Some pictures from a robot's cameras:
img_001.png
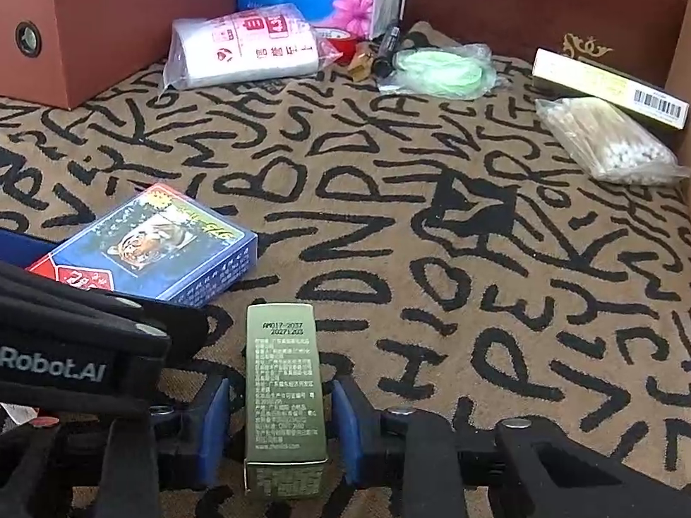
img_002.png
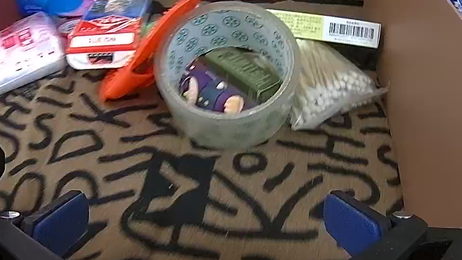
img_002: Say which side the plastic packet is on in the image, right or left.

left

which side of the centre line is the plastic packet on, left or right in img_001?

right

